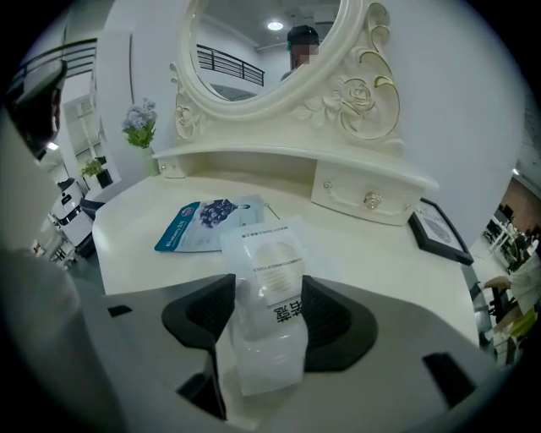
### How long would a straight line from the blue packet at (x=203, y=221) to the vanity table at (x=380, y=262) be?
approximately 9.6 in

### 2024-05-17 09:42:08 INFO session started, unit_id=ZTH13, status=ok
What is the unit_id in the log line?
The unit_id is ZTH13.

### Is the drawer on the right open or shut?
The drawer on the right is shut.

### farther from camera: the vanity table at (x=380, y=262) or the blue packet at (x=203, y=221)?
the blue packet

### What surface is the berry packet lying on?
It is lying on the cream-white top of a dressing table.

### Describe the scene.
A gripper holds a white packet with dark printed characters in front of a cream dressing table with an ornate mirror. A blue and white packet with a picture of dark berries lies on the tabletop, with a dark-framed item to the right and flowers to the left. A person wearing dark headwear is reflected in the mirror, their face blurred out.

